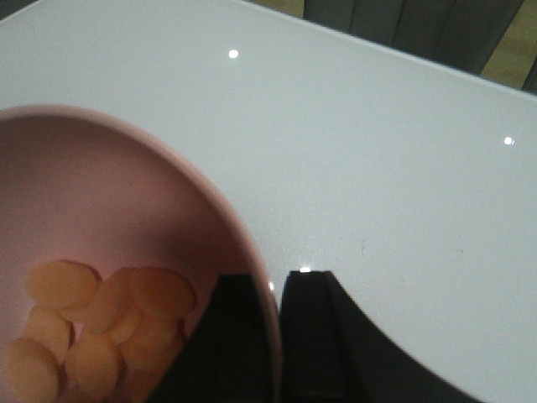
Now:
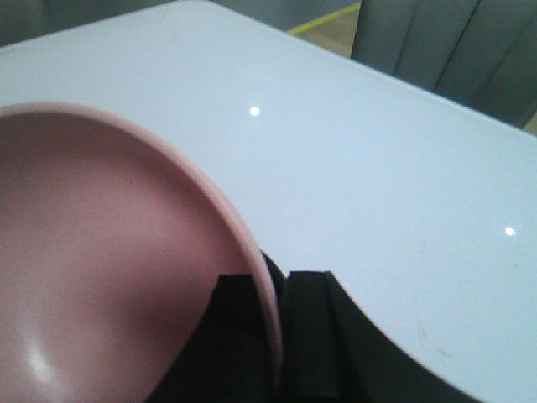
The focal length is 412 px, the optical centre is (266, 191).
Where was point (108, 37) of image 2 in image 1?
[16, 40]
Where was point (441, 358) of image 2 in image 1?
hidden
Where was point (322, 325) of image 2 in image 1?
on the gripper
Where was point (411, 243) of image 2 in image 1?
[350, 240]
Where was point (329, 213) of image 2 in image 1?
[262, 220]
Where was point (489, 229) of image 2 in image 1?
[434, 209]
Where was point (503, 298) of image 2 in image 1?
[446, 290]
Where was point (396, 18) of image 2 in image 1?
out of view
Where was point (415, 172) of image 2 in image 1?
[356, 152]
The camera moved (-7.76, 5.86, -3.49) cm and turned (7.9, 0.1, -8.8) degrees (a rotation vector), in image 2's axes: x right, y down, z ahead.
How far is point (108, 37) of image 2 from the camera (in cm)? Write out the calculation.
In image 1: (16, 40)
Lens distortion: small
Corrected for the turn = (16, 40) rotated by (-7.9, -0.1, 8.8) degrees = (47, 67)
Parallax in x = 47 − 108 = -61 px
Pixels from centre = 47 − 266 = -219 px
Depth = (focal length × move right − pixels from centre × move ahead) / parallax = (412 × (-7.76) − (-219) × (-3.49)) / (-61) = (-3197.12 − 764.31) / (-61) = -3961.43 / (-61) = 64.9 cm
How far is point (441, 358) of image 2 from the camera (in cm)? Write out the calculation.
In image 1: hidden, so can't triangulate
Estimated depth ≈ 32.4 cm
